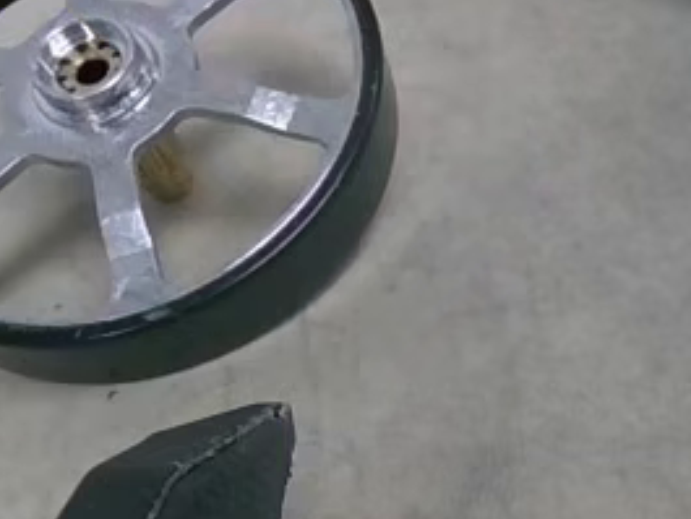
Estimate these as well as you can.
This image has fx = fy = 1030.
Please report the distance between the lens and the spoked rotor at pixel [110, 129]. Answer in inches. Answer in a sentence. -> From the viewpoint of this photo, the spoked rotor at pixel [110, 129] is 5.9 inches away.
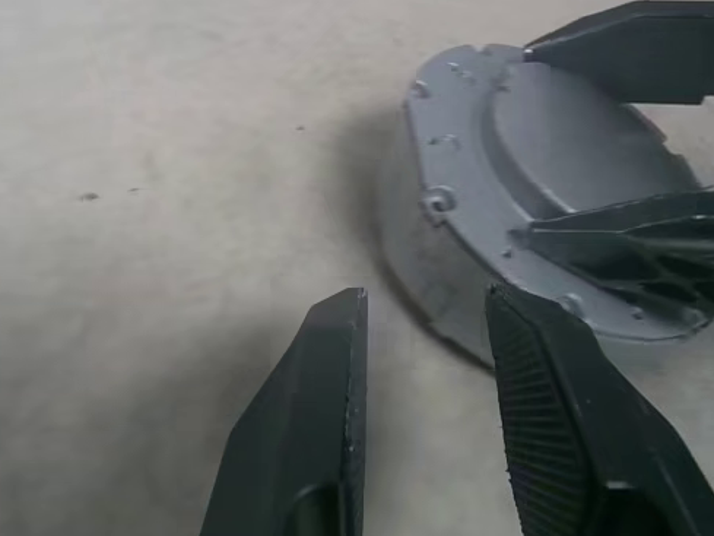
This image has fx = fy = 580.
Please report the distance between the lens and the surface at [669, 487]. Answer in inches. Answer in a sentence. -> From the viewpoint of this photo, the surface at [669, 487] is 2.4 inches away.
